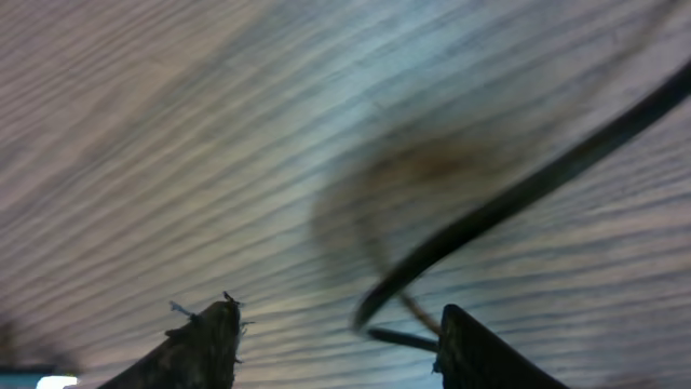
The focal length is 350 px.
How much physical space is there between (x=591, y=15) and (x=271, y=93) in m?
0.119

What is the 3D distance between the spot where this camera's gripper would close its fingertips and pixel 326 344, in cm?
7.8

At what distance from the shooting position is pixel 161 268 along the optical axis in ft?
0.573

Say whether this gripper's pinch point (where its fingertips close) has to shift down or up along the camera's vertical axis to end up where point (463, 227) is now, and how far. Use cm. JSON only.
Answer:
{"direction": "up", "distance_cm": 2.1}

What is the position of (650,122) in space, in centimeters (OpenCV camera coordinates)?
(10.7, -2.5, 12.1)

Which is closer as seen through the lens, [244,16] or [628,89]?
[628,89]

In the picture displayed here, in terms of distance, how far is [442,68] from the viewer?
131 mm

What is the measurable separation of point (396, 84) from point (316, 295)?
9.8 centimetres

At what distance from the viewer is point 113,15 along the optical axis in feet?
0.505

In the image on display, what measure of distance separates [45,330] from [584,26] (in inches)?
11.77

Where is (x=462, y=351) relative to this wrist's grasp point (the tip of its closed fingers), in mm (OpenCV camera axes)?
(27, 1, -17)

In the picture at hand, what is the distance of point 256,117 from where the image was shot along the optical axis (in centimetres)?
14.9

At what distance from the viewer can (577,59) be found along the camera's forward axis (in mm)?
122

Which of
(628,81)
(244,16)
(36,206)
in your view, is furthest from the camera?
(36,206)

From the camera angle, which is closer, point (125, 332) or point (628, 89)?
point (628, 89)

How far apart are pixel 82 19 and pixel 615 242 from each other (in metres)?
0.243

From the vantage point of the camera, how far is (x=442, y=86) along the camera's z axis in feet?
0.434

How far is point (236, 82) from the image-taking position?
0.486ft

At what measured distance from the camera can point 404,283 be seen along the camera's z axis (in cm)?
15.0

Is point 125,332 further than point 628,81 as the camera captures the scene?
Yes

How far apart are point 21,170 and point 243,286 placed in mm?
134

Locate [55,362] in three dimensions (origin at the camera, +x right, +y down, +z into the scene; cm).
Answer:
(-16.8, 9.9, 20.3)

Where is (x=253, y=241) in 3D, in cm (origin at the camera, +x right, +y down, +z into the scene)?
(-4.1, 2.2, 16.1)

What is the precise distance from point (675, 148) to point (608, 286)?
5.5 cm

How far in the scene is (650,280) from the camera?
5.13 inches

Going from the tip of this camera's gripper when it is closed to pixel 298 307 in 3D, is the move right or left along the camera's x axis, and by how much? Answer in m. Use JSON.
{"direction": "left", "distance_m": 0.020}

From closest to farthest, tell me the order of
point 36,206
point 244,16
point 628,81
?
point 628,81 → point 244,16 → point 36,206
